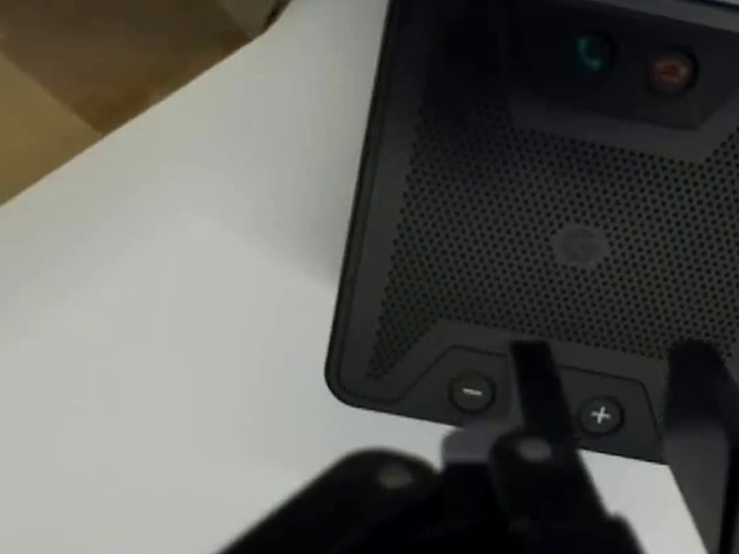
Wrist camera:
### Where in the image can you see a black box? Write "absent" for anything that's not in the picture.
column 593, row 204

